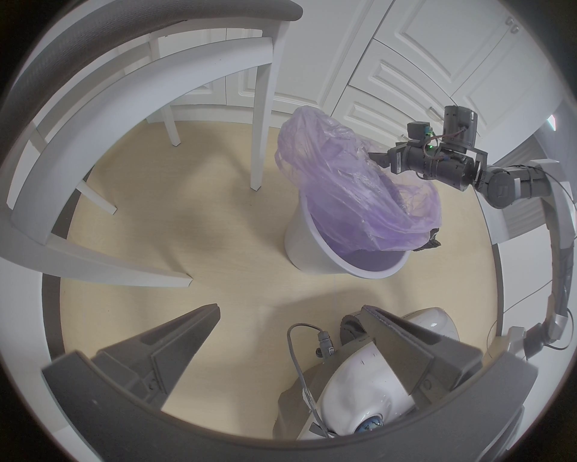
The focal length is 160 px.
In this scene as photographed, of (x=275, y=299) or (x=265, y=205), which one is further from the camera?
(x=265, y=205)

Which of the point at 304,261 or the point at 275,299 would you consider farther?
the point at 275,299

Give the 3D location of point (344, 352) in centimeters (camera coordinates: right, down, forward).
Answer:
(9.1, 19.6, 20.4)

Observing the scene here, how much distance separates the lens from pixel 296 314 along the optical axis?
0.382m

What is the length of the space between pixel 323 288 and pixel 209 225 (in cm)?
36.4

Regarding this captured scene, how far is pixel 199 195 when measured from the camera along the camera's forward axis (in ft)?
1.385

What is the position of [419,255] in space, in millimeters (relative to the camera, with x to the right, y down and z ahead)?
(582, 104, 559)

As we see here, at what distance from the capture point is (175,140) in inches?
17.16

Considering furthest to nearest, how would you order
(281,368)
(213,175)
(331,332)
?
(213,175) > (331,332) > (281,368)

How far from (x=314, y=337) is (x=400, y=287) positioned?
370 millimetres

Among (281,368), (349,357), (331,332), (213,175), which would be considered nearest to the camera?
(349,357)

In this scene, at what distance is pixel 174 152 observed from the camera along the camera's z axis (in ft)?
1.468

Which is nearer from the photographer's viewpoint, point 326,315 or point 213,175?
point 326,315

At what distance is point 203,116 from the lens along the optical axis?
1.627 feet

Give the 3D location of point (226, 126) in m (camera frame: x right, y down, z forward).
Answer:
(-0.253, -0.427, 0.534)

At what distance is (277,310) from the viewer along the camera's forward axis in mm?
375

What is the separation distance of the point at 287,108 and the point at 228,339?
0.760 m

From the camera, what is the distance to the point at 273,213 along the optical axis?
1.506ft

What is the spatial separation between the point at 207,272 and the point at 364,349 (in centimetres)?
37.6

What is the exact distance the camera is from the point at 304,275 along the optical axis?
1.382 feet

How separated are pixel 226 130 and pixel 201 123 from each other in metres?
0.126

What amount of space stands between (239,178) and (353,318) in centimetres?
51.5

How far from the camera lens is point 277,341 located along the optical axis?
0.350 m
